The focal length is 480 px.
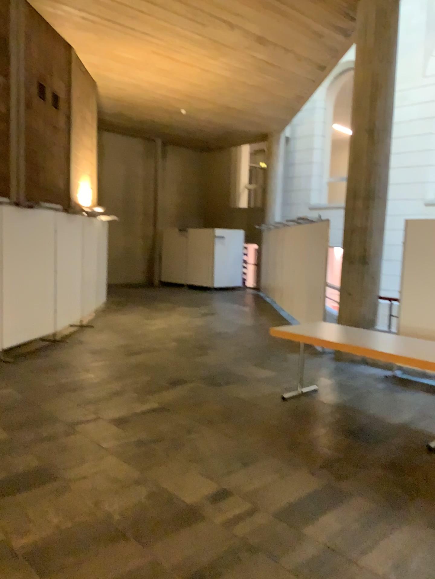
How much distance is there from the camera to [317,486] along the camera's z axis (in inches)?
126

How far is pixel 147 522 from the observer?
2713 millimetres

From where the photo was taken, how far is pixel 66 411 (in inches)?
170

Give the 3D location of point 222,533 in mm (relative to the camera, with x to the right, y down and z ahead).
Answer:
(30, 1373, 2639)

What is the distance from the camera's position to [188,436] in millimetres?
3900

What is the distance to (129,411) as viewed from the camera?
14.4 feet

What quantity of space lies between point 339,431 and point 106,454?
1.96m

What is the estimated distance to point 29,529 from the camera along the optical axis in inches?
103

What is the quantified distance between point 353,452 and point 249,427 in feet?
2.89

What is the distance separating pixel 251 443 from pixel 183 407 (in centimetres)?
94

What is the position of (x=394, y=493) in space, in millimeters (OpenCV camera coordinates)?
(1161, 1375, 3154)

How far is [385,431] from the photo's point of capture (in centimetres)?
420

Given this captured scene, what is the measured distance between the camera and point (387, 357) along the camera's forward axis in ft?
13.3

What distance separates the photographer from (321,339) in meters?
4.58

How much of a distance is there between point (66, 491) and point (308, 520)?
149 cm

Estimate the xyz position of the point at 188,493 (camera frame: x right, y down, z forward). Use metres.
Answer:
(-0.18, 1.33, 3.04)
